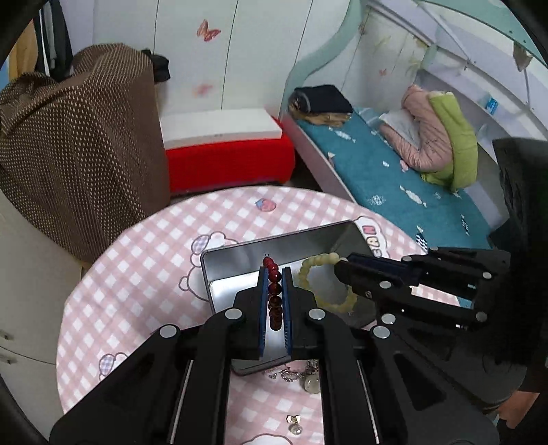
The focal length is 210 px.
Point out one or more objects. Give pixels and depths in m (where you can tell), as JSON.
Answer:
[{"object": "small earring", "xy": [295, 422]}, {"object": "pink checked round table", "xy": [144, 260], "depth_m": 0.197}, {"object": "teal cover", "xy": [394, 178], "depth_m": 0.903}, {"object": "pale green bead bracelet", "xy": [329, 298]}, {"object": "dark red bead bracelet", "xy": [274, 298]}, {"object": "grey metal box", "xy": [236, 266], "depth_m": 0.186}]

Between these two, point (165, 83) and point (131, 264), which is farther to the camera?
point (165, 83)

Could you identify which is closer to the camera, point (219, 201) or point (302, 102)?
point (219, 201)

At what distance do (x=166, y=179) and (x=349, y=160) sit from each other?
32.94 inches

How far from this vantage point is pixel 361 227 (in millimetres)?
281

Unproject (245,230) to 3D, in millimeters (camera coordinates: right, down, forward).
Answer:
(-34, 13, 247)

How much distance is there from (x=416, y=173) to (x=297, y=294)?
4.155ft

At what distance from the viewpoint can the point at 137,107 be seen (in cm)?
48.4

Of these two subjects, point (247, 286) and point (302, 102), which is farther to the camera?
point (302, 102)

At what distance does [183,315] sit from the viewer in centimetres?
17.4

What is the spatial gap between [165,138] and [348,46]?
120.6 centimetres

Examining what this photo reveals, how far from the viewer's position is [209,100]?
1.018 metres

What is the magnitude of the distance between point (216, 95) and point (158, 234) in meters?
1.087

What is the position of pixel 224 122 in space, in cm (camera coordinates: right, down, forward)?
(-26.2, -50.9, 99.0)

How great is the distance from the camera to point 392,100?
132.5cm

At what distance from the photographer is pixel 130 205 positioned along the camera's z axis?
1.514 feet

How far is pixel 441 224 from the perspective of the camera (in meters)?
0.781

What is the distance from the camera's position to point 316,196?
0.987 feet
